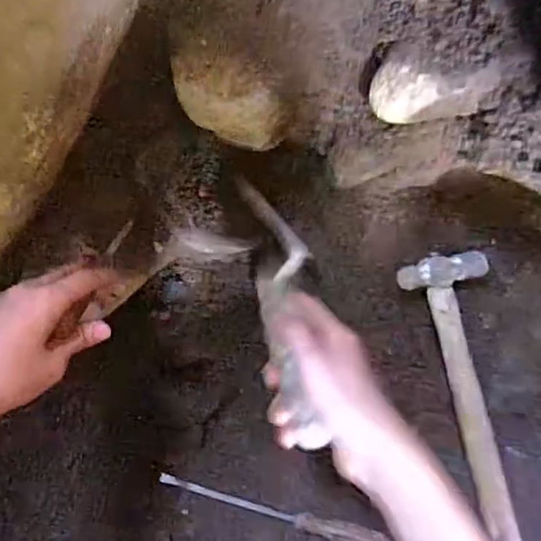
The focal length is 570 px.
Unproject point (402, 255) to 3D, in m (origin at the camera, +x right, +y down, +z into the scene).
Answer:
(0.108, -0.016, 0.585)

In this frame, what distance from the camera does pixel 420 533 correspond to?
38.6cm

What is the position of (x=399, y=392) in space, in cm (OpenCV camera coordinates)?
(10.8, 11.5, 60.5)

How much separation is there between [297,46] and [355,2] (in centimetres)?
5.5

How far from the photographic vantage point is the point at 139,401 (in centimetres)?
60.8

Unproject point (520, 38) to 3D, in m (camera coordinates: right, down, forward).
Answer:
(0.165, -0.168, 0.467)

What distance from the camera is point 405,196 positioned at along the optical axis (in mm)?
570

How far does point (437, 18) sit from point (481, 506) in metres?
0.417

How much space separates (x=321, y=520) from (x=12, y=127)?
1.541ft

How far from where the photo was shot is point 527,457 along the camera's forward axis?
24.20 inches

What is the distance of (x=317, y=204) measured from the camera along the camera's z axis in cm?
57.6

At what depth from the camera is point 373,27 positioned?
1.574 feet

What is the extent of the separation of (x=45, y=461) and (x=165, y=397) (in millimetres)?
143

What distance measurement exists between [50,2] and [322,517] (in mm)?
522

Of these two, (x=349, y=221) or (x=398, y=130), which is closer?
(x=398, y=130)

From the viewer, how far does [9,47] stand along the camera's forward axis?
1.150ft

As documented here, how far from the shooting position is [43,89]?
377mm

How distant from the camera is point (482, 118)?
1.634ft

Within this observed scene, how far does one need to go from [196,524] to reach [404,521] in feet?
0.896
